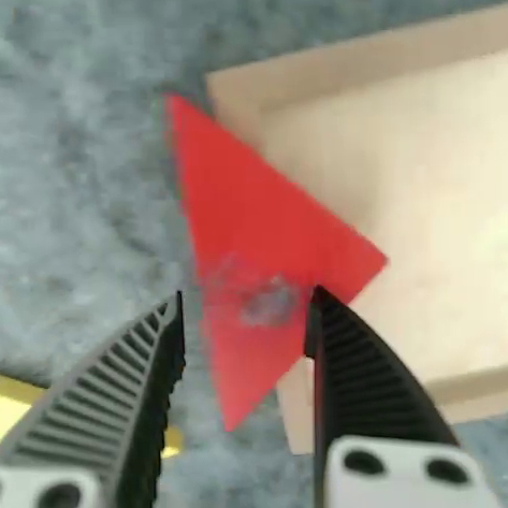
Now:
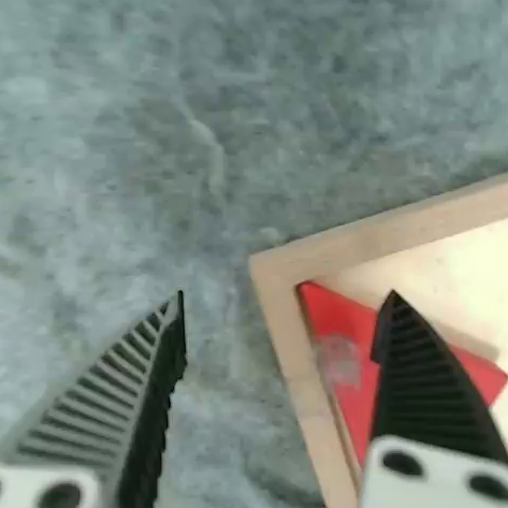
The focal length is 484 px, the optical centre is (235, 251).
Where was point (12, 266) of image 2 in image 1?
[8, 79]
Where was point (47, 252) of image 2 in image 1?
[49, 64]
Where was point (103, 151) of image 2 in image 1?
out of view
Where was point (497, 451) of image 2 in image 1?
on the gripper
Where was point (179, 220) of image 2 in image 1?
[206, 35]
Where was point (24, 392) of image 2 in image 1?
[23, 229]
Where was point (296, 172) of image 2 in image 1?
out of view
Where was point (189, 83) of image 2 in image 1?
out of view
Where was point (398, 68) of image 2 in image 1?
out of view
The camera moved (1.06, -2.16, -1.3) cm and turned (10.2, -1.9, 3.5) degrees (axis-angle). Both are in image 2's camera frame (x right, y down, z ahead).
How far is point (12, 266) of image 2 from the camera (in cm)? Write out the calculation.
Same point in image 1: (8, 79)
Lens distortion: small
Corrected for the turn = (8, 79) rotated by (-10.2, 1.9, -3.5) degrees = (29, 186)
Parallax in y = 186 - 266 = -80 px
Pixels from centre = 186 - 251 = -65 px
Depth = (focal length * move down - pixels from centre * move ahead) / parallax = (484 * (-2.16) - (-65) * (-1.3)) / (-80) = (-1045.44 - 84.5) / (-80) = -1129.94 / (-80) = 14.1 cm
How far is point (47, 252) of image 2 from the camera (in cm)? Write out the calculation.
Same point in image 1: (49, 64)
Lens distortion: small
Corrected for the turn = (49, 64) rotated by (-10.2, 1.9, -3.5) degrees = (68, 169)
Parallax in y = 169 - 252 = -83 px
Pixels from centre = 169 - 251 = -82 px
Depth = (focal length * move down - pixels from centre * move ahead) / parallax = (484 * (-2.16) - (-82) * (-1.3)) / (-83) = (-1045.44 - 106.6) / (-83) = -1152.04 / (-83) = 13.9 cm
